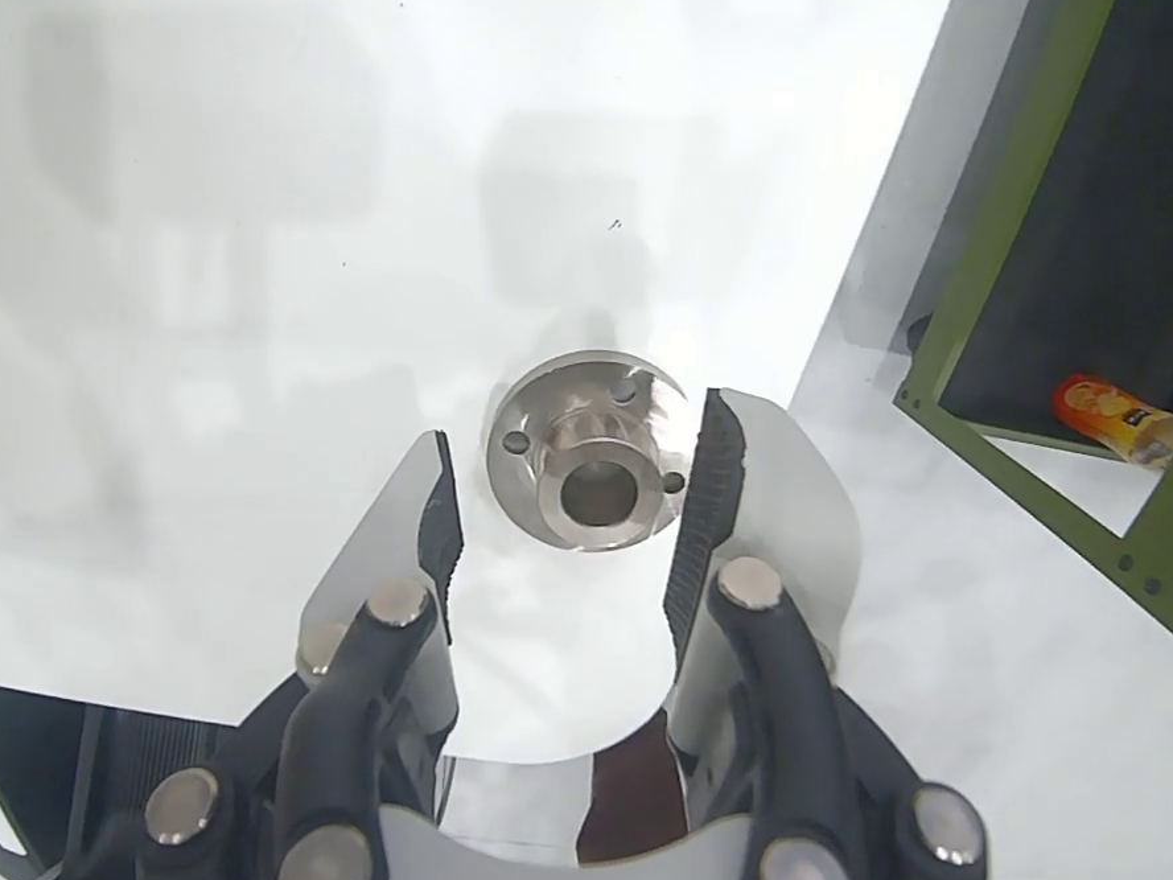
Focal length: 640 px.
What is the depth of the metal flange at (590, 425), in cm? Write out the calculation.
Real size ≈ 4.7 cm
Endpoints: (590, 352), (590, 550)
Apparent size = 550 - 352 = 198 px
Distance from the camera = focal length × real size / apparent size = 640 × 4.7 / 198 = 15.2 cm
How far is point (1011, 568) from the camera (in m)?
0.992
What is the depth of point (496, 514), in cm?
17.6
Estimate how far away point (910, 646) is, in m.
1.051
